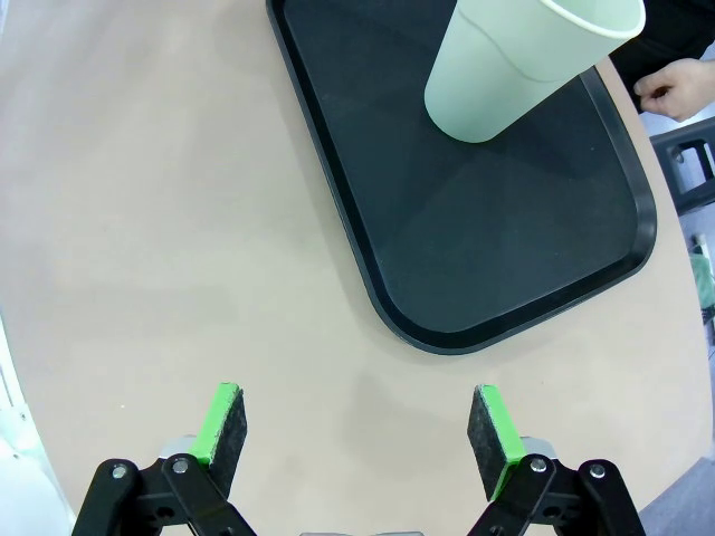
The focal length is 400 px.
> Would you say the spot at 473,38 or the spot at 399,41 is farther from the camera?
spot at 399,41
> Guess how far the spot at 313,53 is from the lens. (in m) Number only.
0.278
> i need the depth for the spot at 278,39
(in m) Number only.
0.265
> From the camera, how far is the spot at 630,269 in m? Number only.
0.282
